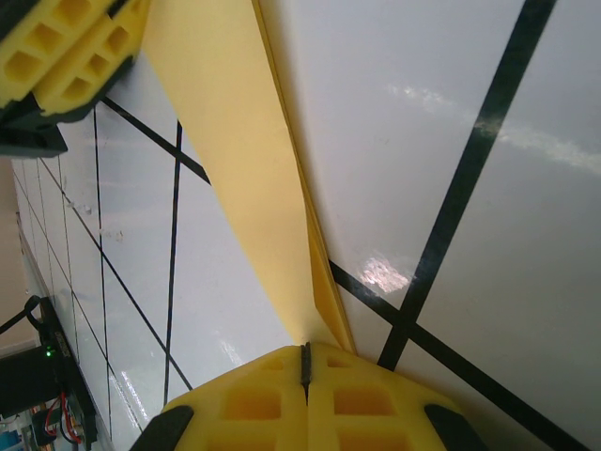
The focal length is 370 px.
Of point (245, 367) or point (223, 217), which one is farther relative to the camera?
point (223, 217)

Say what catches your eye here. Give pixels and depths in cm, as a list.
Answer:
- plane [235, 141]: 9.7 cm

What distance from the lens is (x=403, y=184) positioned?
68 mm

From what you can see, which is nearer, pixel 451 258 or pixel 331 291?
pixel 451 258

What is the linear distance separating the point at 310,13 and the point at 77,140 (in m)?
0.22

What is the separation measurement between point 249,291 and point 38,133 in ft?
0.36

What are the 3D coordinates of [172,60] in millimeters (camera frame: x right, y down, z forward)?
(-41, -54, 117)

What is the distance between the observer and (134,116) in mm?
158

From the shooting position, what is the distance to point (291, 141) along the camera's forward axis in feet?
0.28

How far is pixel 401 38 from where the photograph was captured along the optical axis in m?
0.06

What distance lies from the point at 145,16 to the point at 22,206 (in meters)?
0.55

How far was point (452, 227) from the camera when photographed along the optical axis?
0.06 m

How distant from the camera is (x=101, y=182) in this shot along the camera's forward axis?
0.698 ft

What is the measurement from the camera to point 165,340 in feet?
0.59

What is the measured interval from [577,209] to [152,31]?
135 millimetres

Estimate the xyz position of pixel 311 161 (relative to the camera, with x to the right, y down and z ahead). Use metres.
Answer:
(0.003, -0.016, 0.085)

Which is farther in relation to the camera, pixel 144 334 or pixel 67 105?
pixel 144 334

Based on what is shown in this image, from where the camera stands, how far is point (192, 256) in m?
0.14
